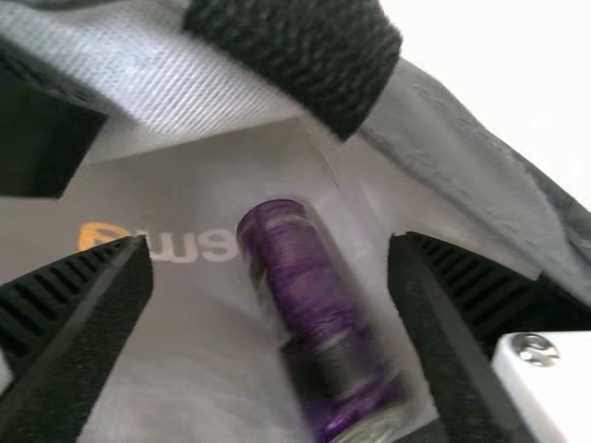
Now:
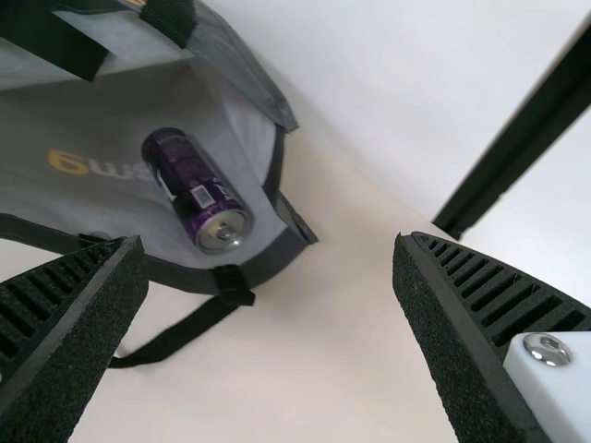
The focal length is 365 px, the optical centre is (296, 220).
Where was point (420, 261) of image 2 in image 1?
on the gripper
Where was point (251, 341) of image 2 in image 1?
out of view
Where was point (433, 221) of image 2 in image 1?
out of view
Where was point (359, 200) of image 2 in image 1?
hidden
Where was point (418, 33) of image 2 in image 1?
out of view
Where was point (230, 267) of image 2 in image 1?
out of view
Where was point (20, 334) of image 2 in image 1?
on the gripper
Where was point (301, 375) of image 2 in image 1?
out of view
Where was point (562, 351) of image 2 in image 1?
on the gripper
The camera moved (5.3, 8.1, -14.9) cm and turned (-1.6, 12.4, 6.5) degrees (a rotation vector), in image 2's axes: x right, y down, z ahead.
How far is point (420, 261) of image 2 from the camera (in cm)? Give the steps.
In image 1: it moves with the camera, so can't triangulate
Depth: about 9.7 cm
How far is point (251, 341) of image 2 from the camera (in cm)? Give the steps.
In image 1: out of view, so can't triangulate
Depth: about 34.0 cm
